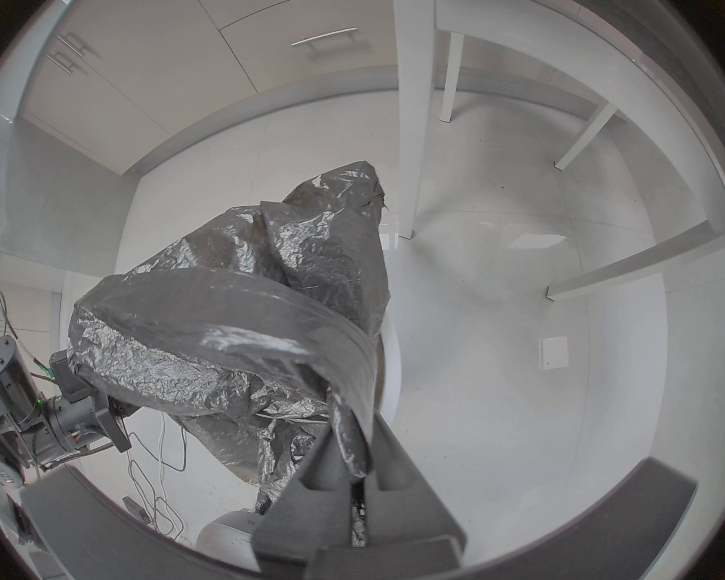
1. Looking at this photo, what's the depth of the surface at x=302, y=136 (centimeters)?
Looks like 50.3cm.
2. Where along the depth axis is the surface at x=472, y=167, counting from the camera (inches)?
Looks like 16.7in.
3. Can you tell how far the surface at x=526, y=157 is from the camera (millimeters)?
413mm or so.
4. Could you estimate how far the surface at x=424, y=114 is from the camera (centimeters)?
Estimated at 14.9cm.
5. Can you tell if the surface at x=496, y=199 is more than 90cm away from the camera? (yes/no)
no
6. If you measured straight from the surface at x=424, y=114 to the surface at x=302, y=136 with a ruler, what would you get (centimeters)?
Somewhere around 50.1cm.
